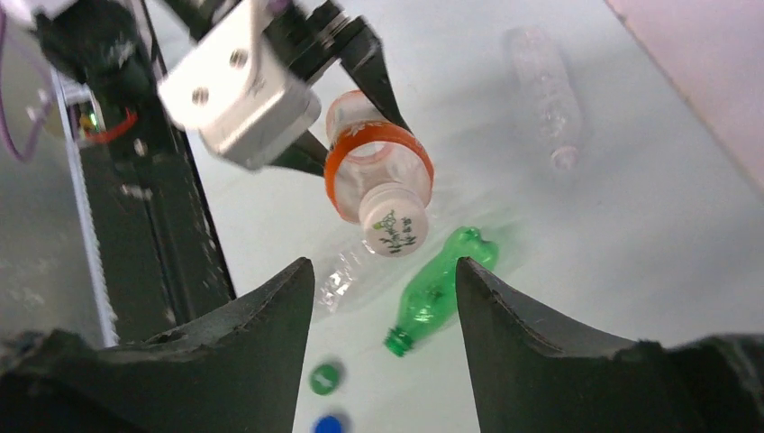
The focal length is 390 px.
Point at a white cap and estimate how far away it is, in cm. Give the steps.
Location: (391, 211)
Endpoints: (383, 184), (404, 255)
Apparent span = √((404 − 383)² + (255 − 184)²) = 74 px
Real span ≈ 3.4 cm
Depth = focal length × real span ÷ apparent span = 390 × 3.4 ÷ 74 = 17.9 cm
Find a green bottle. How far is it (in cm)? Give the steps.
Location: (428, 298)
Endpoints: (388, 347), (482, 239)
Apparent span = √((482 − 388)² + (347 − 239)²) = 143 px
Real span ≈ 15.2 cm
Depth = focal length × real span ÷ apparent span = 390 × 15.2 ÷ 143 = 41.5 cm
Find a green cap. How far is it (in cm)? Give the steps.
Location: (324, 374)
Endpoints: (313, 391), (336, 368)
Apparent span = √((336 − 313)² + (391 − 368)²) = 33 px
Real span ≈ 3.2 cm
Depth = focal length × real span ÷ apparent span = 390 × 3.2 ÷ 33 = 37.8 cm
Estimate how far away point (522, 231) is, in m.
0.491
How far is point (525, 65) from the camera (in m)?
0.571
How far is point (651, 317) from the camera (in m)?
0.467
